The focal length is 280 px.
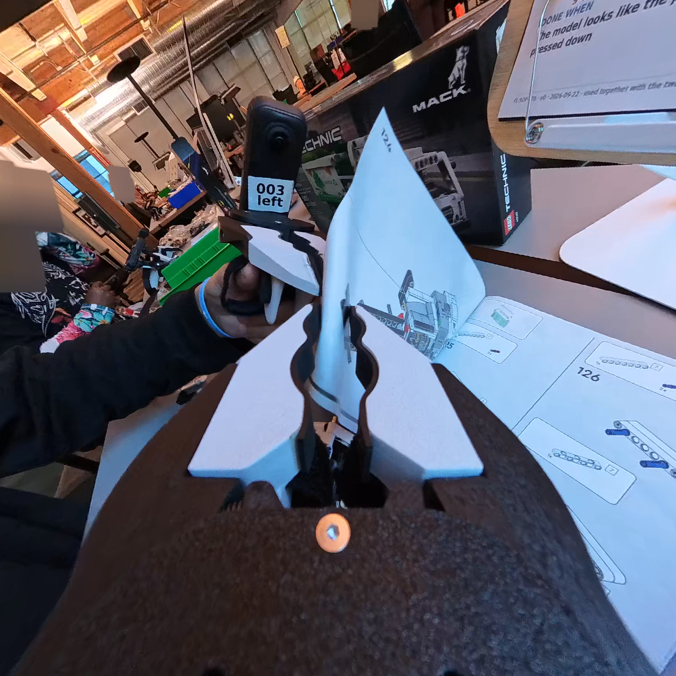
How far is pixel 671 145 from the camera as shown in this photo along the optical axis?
5.16 inches

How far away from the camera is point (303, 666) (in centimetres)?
3.7

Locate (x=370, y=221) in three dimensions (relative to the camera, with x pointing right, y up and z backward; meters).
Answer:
(0.017, 0.061, -0.150)

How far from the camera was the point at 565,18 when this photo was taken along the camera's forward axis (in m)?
0.171

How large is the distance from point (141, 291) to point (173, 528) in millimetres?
4446

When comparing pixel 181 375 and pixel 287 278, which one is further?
pixel 181 375

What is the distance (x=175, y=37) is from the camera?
15.744ft

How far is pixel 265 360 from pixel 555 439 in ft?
0.644

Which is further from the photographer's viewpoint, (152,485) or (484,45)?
(484,45)

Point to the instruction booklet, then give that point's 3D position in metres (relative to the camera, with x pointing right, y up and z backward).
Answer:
[585, 402], at (0.165, -0.043, -0.189)

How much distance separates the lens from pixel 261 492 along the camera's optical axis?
0.192 feet

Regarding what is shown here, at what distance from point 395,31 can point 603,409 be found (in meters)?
1.504

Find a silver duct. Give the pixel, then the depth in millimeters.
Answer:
(175,62), 4940 millimeters

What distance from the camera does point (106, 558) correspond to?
0.164 ft

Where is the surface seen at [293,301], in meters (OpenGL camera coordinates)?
(-0.036, 0.030, -0.234)

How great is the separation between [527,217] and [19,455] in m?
0.646

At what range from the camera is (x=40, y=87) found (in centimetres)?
439.7

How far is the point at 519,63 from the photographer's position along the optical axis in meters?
0.200

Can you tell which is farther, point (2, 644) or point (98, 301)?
point (98, 301)
